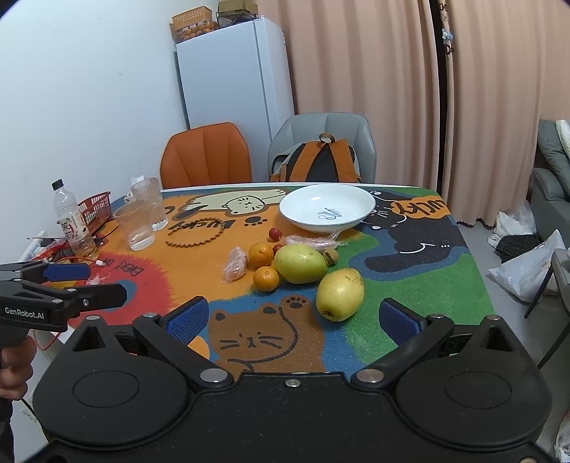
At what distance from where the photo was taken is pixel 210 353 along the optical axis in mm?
316

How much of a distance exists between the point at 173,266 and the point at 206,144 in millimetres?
1015

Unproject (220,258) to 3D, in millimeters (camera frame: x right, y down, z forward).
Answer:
(-140, 45, 501)

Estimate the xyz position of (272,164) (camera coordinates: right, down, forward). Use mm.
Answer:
(-88, -304, 1121)

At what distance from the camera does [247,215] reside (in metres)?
0.643

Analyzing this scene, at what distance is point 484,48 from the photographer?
1.045m

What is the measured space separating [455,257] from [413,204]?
22.0 centimetres

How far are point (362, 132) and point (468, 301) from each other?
84.6 cm

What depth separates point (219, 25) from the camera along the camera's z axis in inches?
43.01

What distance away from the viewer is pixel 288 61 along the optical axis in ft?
4.899

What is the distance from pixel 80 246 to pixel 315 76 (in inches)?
64.11

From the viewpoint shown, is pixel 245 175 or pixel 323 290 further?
pixel 245 175

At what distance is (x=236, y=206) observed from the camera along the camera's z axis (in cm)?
70.2

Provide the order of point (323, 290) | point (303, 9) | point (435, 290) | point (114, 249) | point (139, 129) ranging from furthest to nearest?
point (303, 9) > point (139, 129) > point (114, 249) > point (435, 290) > point (323, 290)

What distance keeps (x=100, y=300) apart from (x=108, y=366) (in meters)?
0.145

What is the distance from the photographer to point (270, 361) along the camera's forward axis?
300mm

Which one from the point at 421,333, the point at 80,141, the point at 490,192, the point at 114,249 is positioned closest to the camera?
the point at 421,333

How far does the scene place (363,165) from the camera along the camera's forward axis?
0.989 meters

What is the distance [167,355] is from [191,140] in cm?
144.3

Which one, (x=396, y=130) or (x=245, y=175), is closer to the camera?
(x=245, y=175)

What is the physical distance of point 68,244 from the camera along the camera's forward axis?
507mm

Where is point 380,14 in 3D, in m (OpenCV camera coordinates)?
(0.552, -1.386, 1.165)

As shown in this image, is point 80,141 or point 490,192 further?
point 490,192
